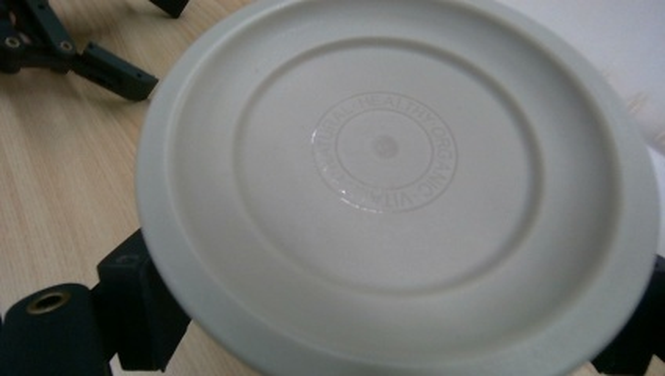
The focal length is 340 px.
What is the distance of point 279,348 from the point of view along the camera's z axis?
5.5cm

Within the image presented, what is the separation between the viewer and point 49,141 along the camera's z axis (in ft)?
0.677

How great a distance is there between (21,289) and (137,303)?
0.151 m

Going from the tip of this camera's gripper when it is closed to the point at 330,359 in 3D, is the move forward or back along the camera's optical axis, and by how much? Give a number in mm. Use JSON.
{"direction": "back", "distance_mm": 58}

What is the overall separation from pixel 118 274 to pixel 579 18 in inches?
10.91

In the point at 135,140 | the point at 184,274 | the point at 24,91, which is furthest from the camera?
the point at 24,91

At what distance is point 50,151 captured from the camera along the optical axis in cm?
20.3

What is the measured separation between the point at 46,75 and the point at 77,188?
0.108 metres

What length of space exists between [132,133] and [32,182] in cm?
5.8

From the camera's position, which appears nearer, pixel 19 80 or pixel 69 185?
pixel 69 185

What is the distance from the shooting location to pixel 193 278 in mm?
60

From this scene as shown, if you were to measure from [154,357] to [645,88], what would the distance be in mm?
277

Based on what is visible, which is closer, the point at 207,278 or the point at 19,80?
the point at 207,278

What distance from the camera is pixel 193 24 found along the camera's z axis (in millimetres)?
270

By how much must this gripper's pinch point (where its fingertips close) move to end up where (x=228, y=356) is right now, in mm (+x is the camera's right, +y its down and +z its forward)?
(-53, 66, 33)

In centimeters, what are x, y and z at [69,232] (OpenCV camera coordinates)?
(-13.6, 2.3, 17.6)

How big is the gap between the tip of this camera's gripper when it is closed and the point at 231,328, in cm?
6.4

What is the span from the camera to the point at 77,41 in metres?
0.257

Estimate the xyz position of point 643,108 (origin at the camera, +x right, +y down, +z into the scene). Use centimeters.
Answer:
(19.0, -4.8, 20.6)

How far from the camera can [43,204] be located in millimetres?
184

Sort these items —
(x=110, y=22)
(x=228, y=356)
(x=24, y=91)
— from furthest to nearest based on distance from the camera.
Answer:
(x=110, y=22)
(x=24, y=91)
(x=228, y=356)

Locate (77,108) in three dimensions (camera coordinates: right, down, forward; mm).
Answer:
(-166, -51, 220)

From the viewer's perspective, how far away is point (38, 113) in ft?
0.715

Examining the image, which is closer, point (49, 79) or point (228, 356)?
point (228, 356)

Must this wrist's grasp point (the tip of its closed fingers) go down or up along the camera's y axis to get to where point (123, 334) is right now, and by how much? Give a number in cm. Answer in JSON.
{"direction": "down", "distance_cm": 2.2}

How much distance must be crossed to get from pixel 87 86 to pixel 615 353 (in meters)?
0.295

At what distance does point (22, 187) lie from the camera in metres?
0.190
